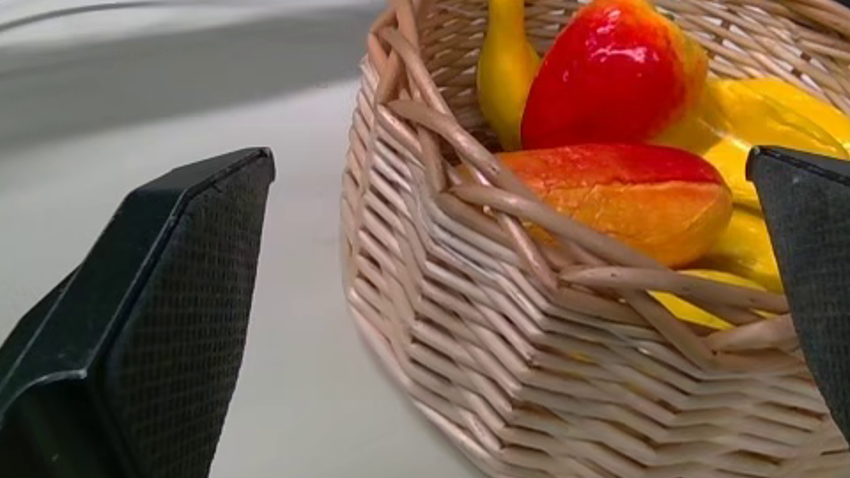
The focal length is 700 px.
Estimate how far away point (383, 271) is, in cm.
20.6
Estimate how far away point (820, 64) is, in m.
0.269
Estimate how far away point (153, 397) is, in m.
0.063
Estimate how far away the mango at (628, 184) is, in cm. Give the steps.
Real size ~ 6.1 cm
Opposite edges: (550, 147), (722, 230)
Apparent size = sqrt((722 - 550)**2 + (230 - 147)**2) = 191 px
Depth = focal length * real size / apparent size = 700 * 6.1 / 191 = 22.4 cm
